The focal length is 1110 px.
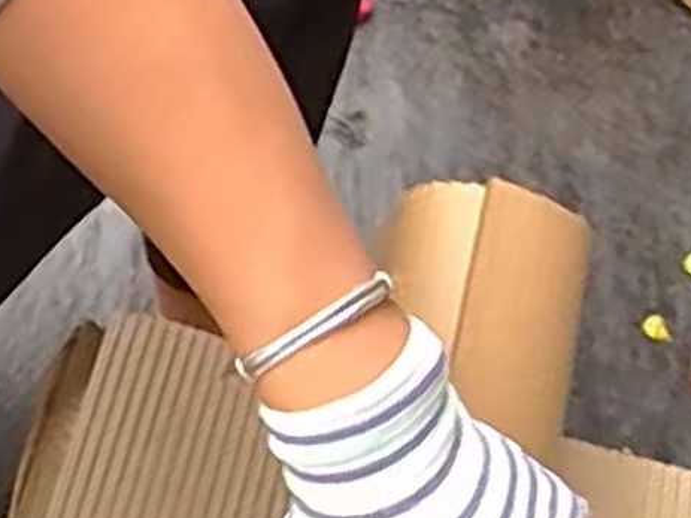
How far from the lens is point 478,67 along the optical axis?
0.91 metres

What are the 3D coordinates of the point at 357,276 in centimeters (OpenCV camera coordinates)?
(0.2, 0.5, 33.1)

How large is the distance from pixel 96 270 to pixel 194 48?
511 mm

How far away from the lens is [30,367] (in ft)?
2.51

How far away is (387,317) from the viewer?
33.8cm

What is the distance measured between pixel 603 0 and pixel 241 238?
2.361 ft

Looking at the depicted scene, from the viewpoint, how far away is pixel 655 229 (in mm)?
888

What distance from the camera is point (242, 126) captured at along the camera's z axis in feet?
1.03

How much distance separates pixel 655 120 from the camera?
92.3cm

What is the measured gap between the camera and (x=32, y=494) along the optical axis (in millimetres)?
520

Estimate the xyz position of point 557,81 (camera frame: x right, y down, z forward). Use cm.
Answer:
(16.3, -14.1, 91.4)

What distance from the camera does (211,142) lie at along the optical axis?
1.020 ft

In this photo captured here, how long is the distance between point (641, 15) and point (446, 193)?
596mm

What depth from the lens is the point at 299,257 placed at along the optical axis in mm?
320

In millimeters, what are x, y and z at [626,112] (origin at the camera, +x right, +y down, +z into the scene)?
(215, -116, 920)
